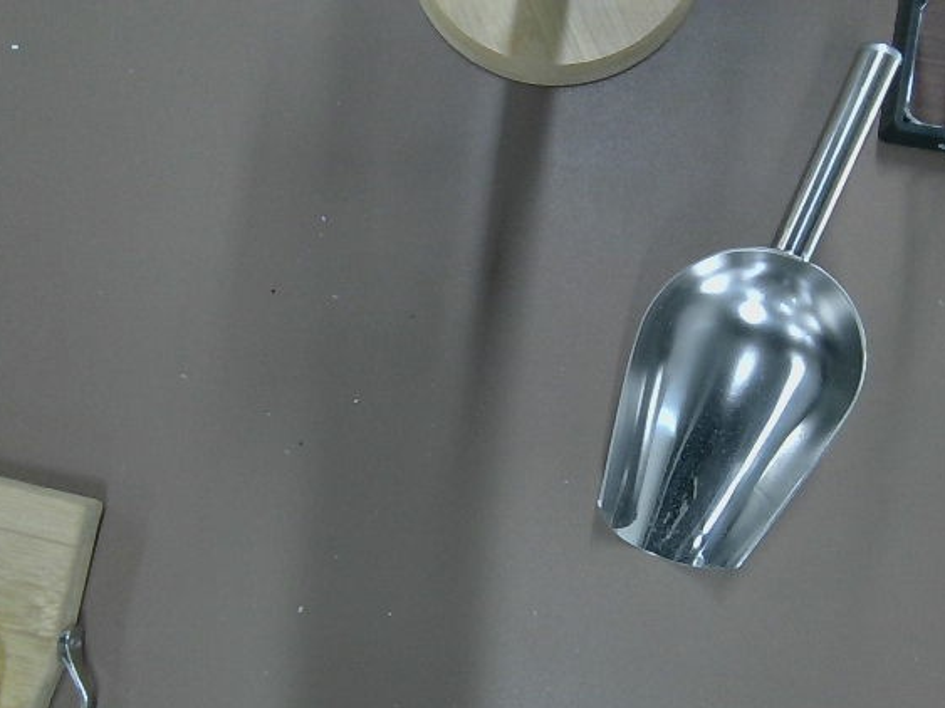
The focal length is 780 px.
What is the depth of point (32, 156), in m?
0.39
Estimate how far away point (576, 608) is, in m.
0.37
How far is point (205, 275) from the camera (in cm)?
38.5
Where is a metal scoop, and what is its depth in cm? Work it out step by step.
Location: (747, 361)
Opposite edges: (706, 259), (863, 362)
Size in the image = √((863 − 706)² + (362 − 259)²) = 188 px
Actual size ≈ 8.3 cm
Depth = focal length × actual size / size in the image = 780 × 8.3 / 188 = 34.4 cm
